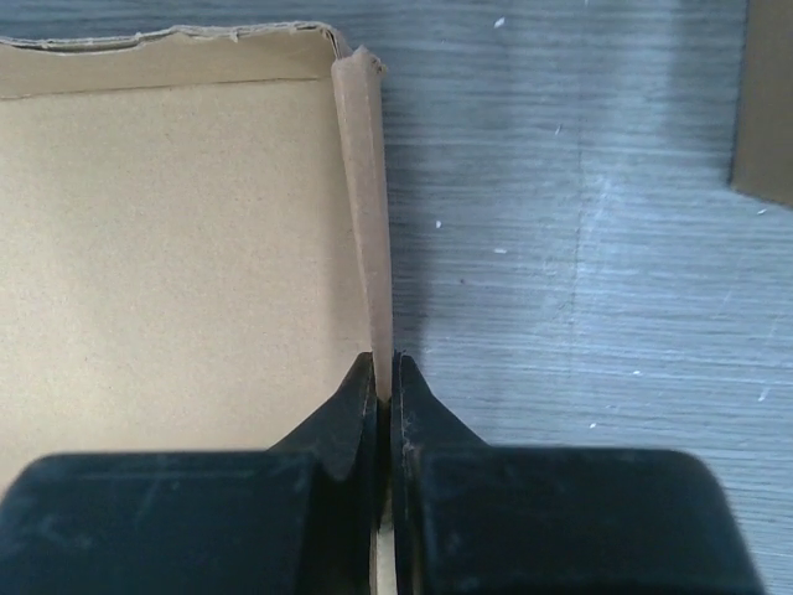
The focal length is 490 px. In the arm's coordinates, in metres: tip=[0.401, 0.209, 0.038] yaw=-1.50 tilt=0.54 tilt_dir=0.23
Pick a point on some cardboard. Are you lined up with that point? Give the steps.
Cardboard: at (763, 148)
Where the gripper would land: (390, 331)
Gap right in the image ≈ 0.099 m
Gap up in the image ≈ 0.062 m
Image right, in the arm's axes = (cos(yaw), sin(yaw)) = (cos(-1.50), sin(-1.50)) = (0.071, -0.997)
Image up, in the arm's axes = (-sin(yaw), cos(yaw)) = (0.997, 0.071)
Move = gap right · image right + gap up · image up = 0.099 · (0.071, -0.997) + 0.062 · (0.997, 0.071) = (0.069, -0.094) m
Goal = tip + move = (0.401, 0.209) + (0.069, -0.094) = (0.470, 0.115) m
Distance to move = √(0.069² + (-0.094)²) = 0.117 m
Lined up (within 0.02 m)? 0.117 ≥ 0.02, so no
